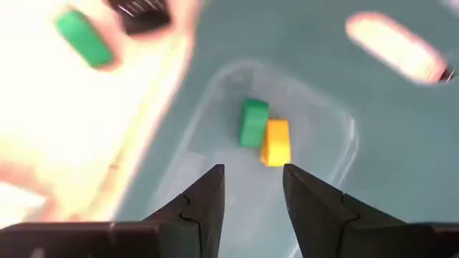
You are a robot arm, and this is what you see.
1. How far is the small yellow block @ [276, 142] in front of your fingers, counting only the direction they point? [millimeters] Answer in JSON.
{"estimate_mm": 68}
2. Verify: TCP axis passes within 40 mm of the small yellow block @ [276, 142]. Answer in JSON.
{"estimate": true}
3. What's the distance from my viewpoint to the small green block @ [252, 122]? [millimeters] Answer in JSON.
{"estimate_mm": 177}
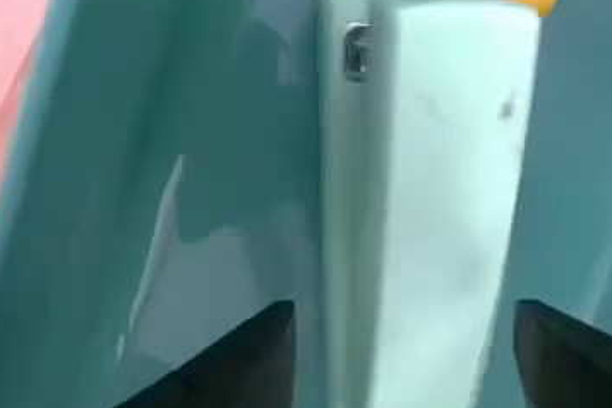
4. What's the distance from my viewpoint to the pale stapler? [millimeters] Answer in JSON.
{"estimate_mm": 102}
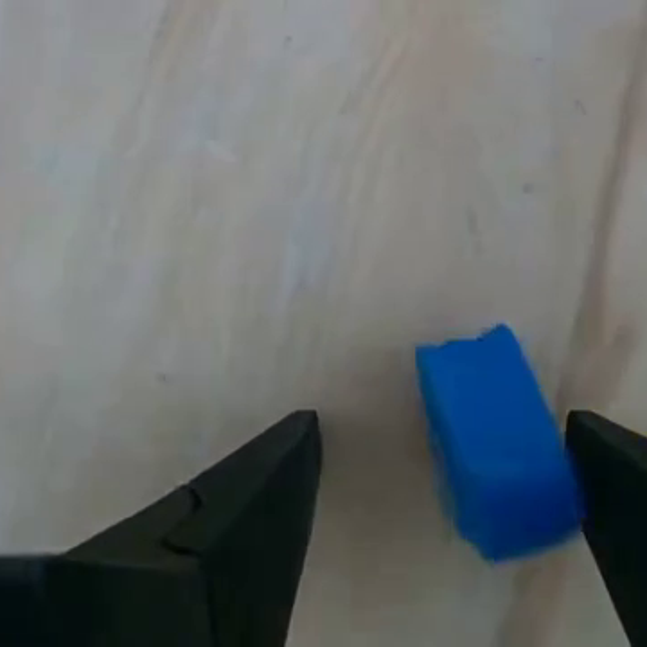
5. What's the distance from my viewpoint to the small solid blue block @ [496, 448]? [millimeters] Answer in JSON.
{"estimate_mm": 94}
